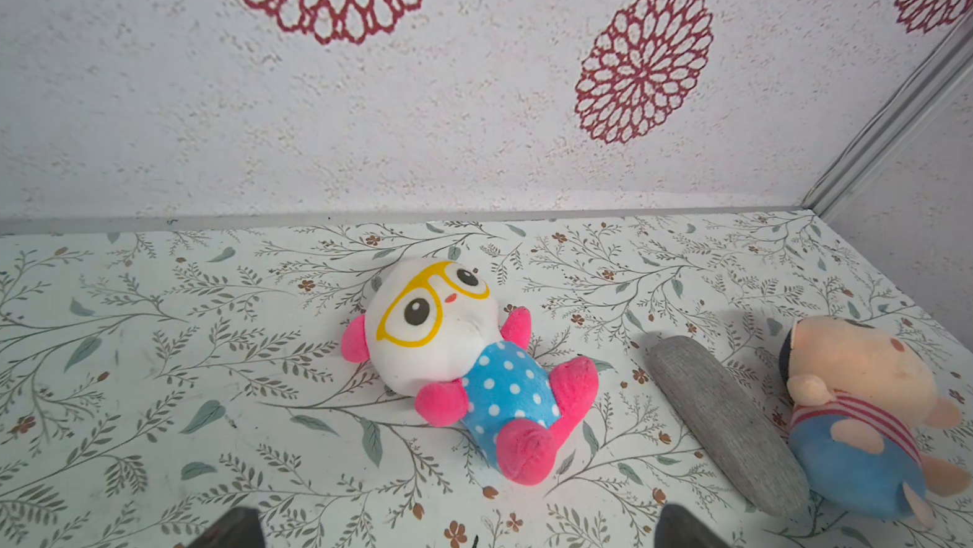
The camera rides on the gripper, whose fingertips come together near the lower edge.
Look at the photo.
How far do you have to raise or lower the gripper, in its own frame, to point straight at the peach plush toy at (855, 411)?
15.4 cm down

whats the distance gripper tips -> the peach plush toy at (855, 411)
41.5 cm

